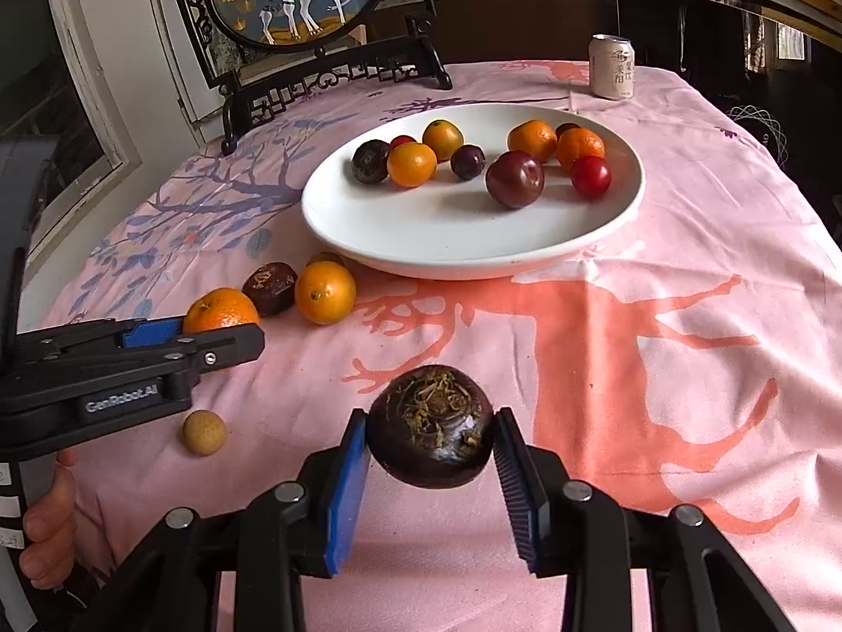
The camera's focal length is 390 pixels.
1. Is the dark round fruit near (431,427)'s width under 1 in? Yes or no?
no
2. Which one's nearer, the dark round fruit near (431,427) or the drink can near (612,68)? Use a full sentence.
Comparing the dark round fruit near (431,427) and the drink can near (612,68), the smaller distance from the camera belongs to the dark round fruit.
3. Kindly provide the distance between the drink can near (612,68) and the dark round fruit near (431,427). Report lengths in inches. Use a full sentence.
The vector from the drink can near (612,68) to the dark round fruit near (431,427) has a length of 20.1 in.
